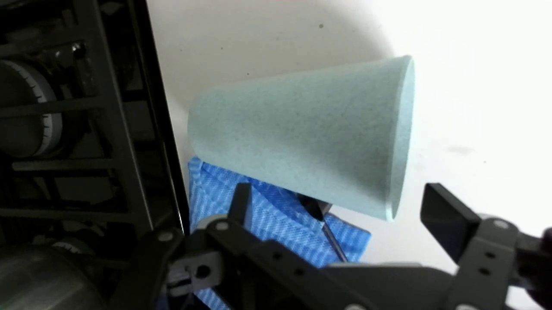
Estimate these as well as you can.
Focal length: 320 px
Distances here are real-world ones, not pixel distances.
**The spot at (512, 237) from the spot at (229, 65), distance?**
20.4 centimeters

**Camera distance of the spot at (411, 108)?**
18.9 centimeters

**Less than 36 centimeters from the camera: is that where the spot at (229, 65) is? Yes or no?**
Yes

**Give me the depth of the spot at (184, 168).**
28.5 centimeters

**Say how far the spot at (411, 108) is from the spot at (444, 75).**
3.3 centimeters

